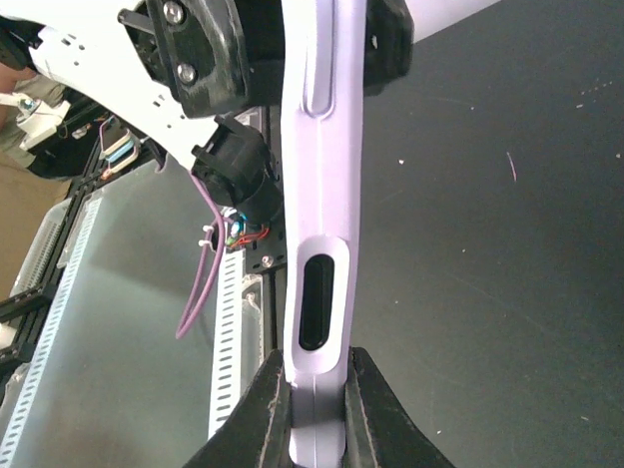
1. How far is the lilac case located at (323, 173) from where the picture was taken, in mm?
68 mm.
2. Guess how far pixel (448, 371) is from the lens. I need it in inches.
13.5 in.
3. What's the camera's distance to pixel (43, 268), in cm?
79.7 cm.
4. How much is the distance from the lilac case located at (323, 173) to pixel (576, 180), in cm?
41.3 cm.
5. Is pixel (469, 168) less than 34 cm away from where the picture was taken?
No.
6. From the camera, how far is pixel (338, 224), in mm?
70 mm.
